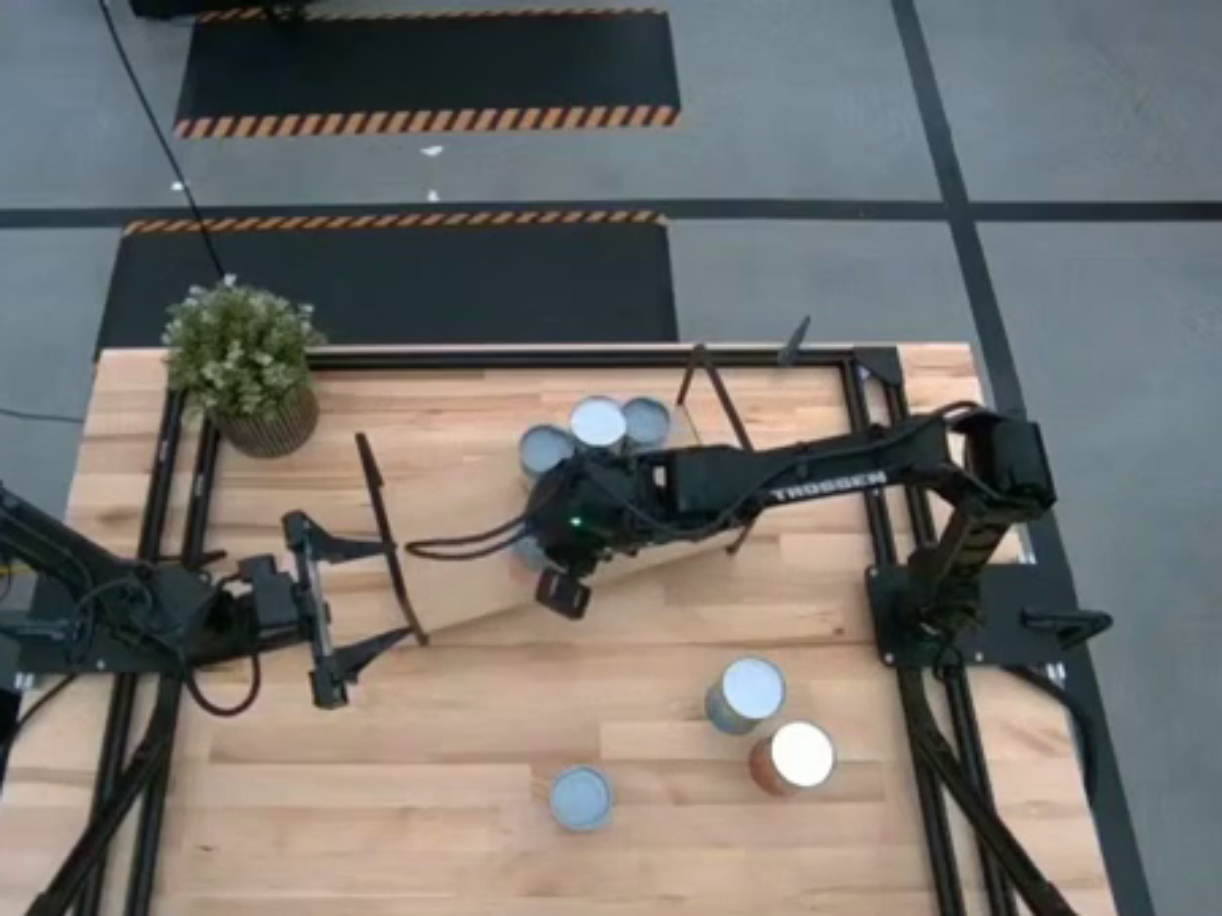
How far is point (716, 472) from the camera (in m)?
0.741
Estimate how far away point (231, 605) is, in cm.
78.0
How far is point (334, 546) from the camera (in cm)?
79.7
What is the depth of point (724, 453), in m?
0.746
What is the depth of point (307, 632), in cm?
77.7
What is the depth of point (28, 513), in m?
0.744
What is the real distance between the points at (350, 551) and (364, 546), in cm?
1.5
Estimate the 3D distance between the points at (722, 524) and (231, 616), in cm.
44.3
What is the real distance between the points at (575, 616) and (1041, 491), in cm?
42.3
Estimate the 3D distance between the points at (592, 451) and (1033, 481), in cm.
41.0
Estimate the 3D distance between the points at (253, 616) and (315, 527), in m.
0.096
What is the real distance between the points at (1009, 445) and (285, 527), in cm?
61.9
